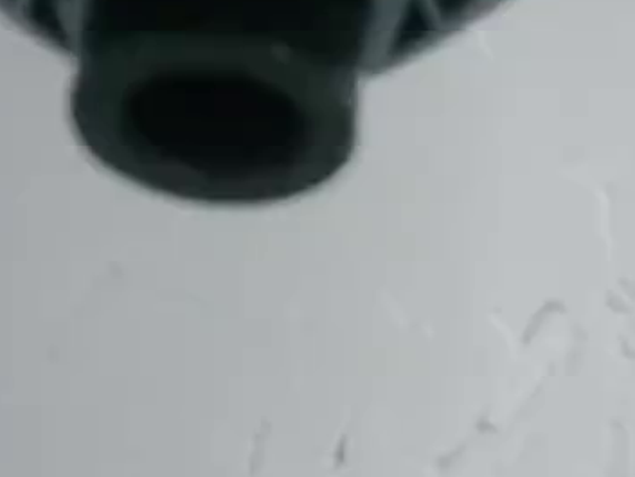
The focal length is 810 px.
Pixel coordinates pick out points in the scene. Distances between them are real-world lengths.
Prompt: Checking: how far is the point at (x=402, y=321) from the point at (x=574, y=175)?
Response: Around 5.8 cm, point to point.

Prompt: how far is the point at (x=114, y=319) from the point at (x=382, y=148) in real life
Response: About 7.9 cm apart.

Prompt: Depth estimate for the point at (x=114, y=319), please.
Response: 21.0 cm, roughly.

